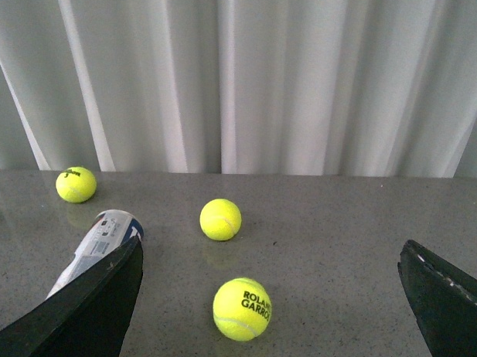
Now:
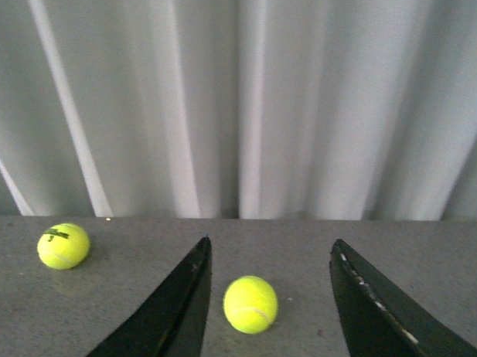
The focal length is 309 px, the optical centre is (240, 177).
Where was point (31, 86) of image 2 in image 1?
[52, 57]
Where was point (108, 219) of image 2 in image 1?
[111, 172]
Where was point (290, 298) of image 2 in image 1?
[255, 223]
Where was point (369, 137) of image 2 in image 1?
[323, 101]
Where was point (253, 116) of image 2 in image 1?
[229, 81]
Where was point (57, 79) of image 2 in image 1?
[74, 49]
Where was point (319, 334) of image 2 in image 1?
[274, 244]
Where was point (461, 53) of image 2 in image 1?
[391, 33]
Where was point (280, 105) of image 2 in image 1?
[250, 73]
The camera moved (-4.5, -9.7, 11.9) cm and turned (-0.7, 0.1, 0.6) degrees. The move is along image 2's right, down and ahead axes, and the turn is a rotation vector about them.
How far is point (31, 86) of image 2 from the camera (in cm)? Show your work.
Match in image 1: (52, 57)
Lens distortion: small
Without the rotation = (52, 57) rotated by (0.7, -0.1, -0.6) degrees = (49, 54)
Disparity in y = 54 - 86 = -32 px
Pixels from centre = 54 - 177 = -123 px
Depth = (focal length * move down - pixels from centre * move ahead) / disparity = (309 * (-9.7) - (-123) * 11.9) / (-32) = (-2997.3 - (-1463.7)) / (-32) = -1533.6 / (-32) = 47.9 cm
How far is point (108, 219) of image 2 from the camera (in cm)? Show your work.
Match in image 1: (111, 172)
Lens distortion: small
Without the rotation = (111, 172) rotated by (0.7, -0.1, -0.6) degrees = (110, 170)
Disparity in y = 170 - 219 = -49 px
Pixels from centre = 170 - 177 = -7 px
Depth = (focal length * move down - pixels from centre * move ahead) / disparity = (309 * (-9.7) - (-7) * 11.9) / (-49) = (-2997.3 - (-83.3)) / (-49) = -2914 / (-49) = 59.5 cm
